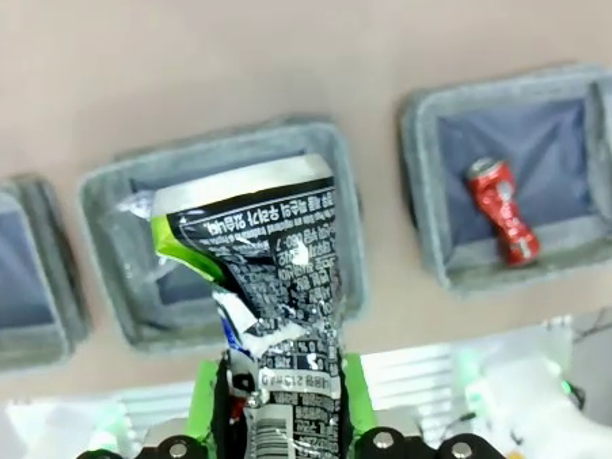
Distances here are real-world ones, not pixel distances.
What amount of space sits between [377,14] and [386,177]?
19.0 centimetres

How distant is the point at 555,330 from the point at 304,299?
2.694ft

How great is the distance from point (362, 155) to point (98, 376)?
45.7 centimetres

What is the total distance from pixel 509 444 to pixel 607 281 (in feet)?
1.021

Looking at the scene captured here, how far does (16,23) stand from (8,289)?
34.9cm

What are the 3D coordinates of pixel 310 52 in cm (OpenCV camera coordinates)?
(0.7, -19.9, 53.4)

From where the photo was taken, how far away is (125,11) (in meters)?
0.507

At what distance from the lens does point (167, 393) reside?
794mm

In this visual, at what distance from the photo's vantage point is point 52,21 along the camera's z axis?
501 millimetres

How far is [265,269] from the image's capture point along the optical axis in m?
0.120

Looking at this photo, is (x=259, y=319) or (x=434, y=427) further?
(x=434, y=427)

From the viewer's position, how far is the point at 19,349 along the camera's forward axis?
1.903 feet

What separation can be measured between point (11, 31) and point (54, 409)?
2.123 ft

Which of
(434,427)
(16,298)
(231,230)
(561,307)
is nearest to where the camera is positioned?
(231,230)

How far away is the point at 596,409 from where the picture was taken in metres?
1.734

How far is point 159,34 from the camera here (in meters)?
0.517

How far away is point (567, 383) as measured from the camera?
0.714m

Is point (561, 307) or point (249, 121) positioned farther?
point (561, 307)

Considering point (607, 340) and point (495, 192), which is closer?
point (495, 192)

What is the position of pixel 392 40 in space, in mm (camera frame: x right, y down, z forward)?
(101, -216, 534)

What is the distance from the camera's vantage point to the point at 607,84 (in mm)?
494

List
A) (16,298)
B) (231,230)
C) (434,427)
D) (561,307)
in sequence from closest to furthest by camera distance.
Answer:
(231,230), (16,298), (561,307), (434,427)

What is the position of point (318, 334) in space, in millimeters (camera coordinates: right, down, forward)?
(3, 26, 123)
